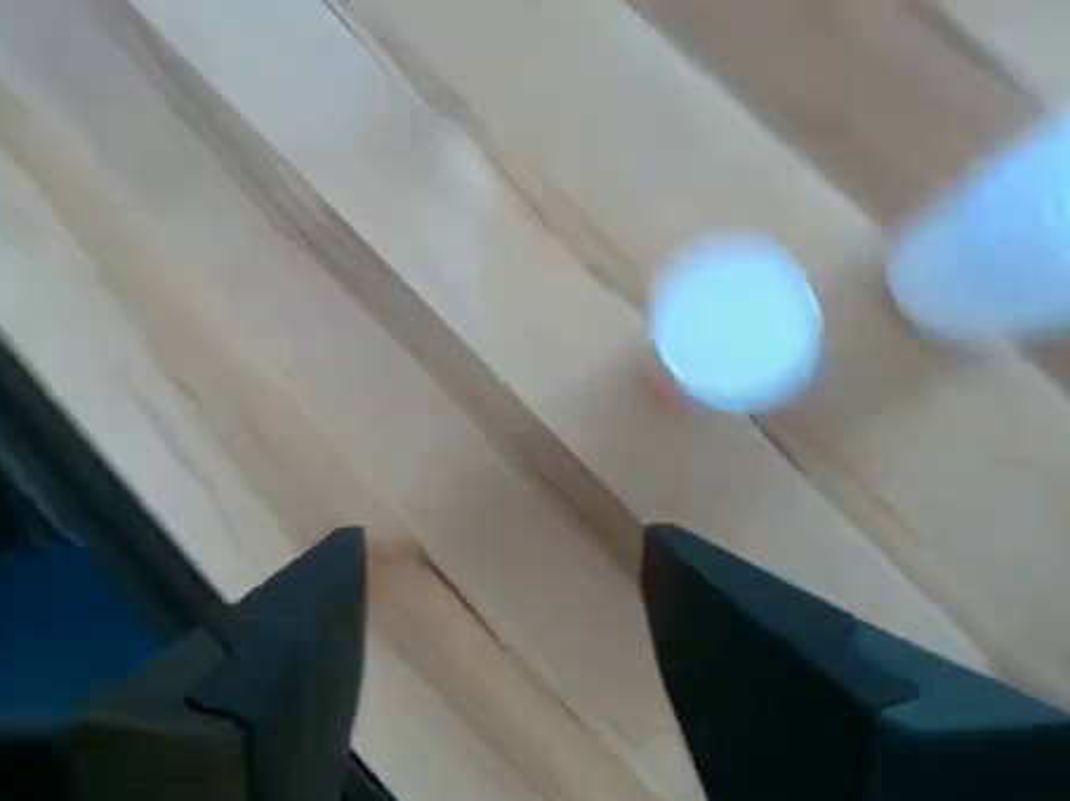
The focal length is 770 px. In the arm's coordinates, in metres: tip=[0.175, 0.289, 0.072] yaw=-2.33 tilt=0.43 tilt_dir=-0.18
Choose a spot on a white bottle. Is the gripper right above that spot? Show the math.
White bottle: at (1038, 255)
Spot straight below the gripper: (567, 495)
Offset right in the picture ≈ 0.080 m
Offset up in the picture ≈ 0.047 m
Picture right, in the arm's axes = (cos(yaw), sin(yaw)) = (cos(-2.33), sin(-2.33)) = (-0.688, -0.725)
Picture up, in the arm's axes = (-sin(yaw), cos(yaw)) = (0.725, -0.688)
Move = offset right × picture right + offset up × picture up = 0.080 × (-0.688, -0.725) + 0.047 × (0.725, -0.688) = (-0.021, -0.090) m
Target = tip + move = (0.175, 0.289) + (-0.021, -0.090) = (0.154, 0.199) m
Distance to move = √((-0.021)² + (-0.090)²) = 0.092 m
Lined up (within 0.02 m)? 0.092 ≥ 0.02, so no
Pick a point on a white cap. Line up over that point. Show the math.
White cap: at (736, 314)
Spot straight below the gripper: (567, 495)
Offset right in the picture ≈ 0.033 m
Offset up in the picture ≈ 0.037 m
Picture right, in the arm's axes = (cos(yaw), sin(yaw)) = (cos(-2.33), sin(-2.33)) = (-0.688, -0.725)
Picture up, in the arm's axes = (-sin(yaw), cos(yaw)) = (0.725, -0.688)
Move = offset right × picture right + offset up × picture up = 0.033 × (-0.688, -0.725) + 0.037 × (0.725, -0.688) = (0.004, -0.049) m
Target = tip + move = (0.175, 0.289) + (0.004, -0.049) = (0.179, 0.240) m
Distance to move = √(0.004² + (-0.049)²) = 0.049 m
Lined up to begin with (within 0.02 m)? 0.049 ≥ 0.02, so no
